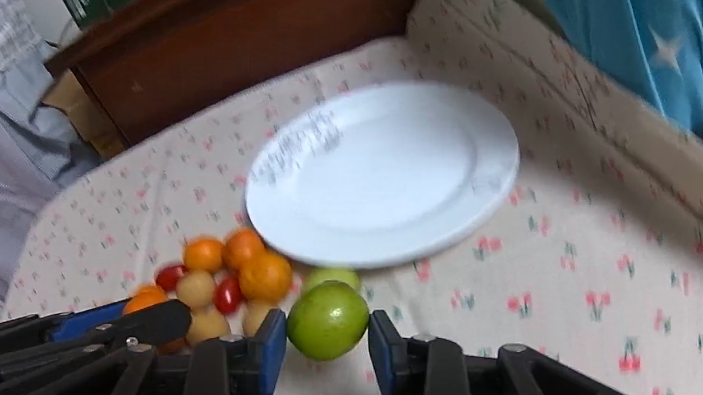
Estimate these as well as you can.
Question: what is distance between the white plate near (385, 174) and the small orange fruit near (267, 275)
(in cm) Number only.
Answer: 11.7

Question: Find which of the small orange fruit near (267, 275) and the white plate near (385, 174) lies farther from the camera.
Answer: white plate

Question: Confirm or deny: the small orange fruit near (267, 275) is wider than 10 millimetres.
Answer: yes

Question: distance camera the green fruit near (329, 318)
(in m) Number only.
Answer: 0.139

